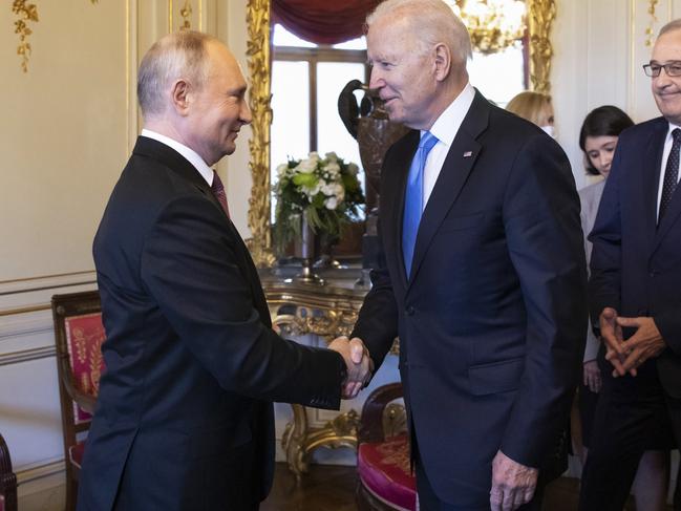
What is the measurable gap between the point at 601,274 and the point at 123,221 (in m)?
1.72

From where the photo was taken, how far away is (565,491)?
4078mm

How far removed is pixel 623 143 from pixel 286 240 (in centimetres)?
209

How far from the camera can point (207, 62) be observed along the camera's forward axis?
177 cm

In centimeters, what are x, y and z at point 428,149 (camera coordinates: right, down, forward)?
(21, -25, 195)

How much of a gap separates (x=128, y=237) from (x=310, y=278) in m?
2.54

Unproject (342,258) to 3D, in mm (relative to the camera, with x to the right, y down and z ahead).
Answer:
(11, 17, 4465)

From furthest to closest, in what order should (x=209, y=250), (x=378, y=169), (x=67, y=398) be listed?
1. (x=378, y=169)
2. (x=67, y=398)
3. (x=209, y=250)

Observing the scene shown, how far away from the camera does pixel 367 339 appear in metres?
2.21

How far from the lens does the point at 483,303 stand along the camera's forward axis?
5.83 feet

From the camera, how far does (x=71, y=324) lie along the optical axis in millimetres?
3404

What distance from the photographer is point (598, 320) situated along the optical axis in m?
2.69

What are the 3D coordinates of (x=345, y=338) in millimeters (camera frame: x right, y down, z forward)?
(14, 223, 2197)

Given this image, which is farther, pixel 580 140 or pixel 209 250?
pixel 580 140

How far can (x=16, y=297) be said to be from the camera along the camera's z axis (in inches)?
134

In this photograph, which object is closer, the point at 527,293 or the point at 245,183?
the point at 527,293

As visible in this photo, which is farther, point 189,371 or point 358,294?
point 358,294

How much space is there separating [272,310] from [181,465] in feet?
7.80

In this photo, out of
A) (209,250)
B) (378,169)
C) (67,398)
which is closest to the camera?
(209,250)

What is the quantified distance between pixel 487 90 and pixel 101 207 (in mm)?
2074

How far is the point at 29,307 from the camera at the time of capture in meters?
3.45

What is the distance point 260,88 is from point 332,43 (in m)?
0.46

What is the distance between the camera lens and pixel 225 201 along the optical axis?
1965mm
